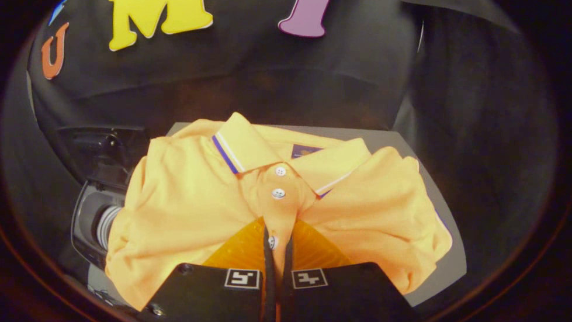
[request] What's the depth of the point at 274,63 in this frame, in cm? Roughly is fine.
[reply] 47cm
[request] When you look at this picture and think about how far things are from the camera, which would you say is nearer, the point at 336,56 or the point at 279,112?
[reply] the point at 336,56
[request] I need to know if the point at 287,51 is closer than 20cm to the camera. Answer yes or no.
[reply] no
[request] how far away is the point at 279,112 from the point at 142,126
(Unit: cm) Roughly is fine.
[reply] 53cm
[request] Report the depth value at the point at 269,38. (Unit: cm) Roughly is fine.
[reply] 41cm
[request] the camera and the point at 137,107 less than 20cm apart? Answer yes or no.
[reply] no
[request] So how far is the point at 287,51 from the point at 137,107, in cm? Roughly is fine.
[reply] 56cm
